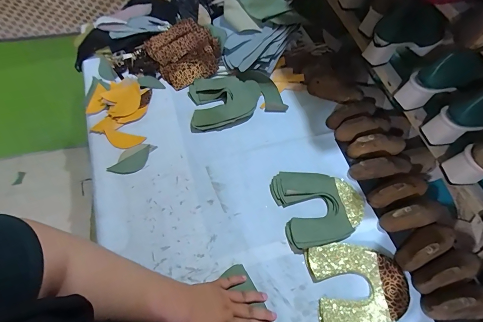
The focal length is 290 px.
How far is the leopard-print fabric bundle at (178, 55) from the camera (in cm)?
81.4
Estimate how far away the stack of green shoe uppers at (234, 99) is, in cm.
75.7
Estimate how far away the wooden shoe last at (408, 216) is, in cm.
57.9
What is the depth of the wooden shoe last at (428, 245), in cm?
54.6
